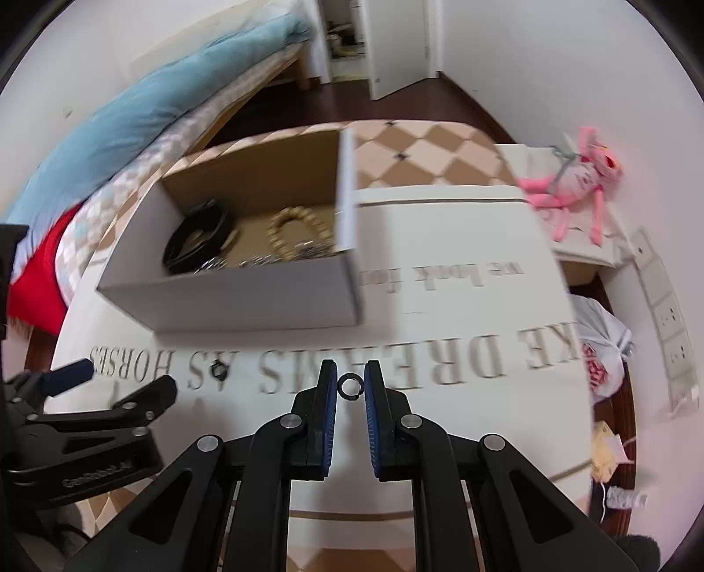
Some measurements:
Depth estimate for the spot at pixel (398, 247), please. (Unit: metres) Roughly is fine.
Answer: approximately 0.20 metres
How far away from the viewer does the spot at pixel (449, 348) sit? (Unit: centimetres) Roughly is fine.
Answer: approximately 16 centimetres
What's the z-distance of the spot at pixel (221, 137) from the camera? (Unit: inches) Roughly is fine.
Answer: approximately 55 inches
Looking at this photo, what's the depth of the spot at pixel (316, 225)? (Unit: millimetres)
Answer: approximately 211 millimetres
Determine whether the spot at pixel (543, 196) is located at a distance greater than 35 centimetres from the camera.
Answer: yep
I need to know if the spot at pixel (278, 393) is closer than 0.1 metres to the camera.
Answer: nope
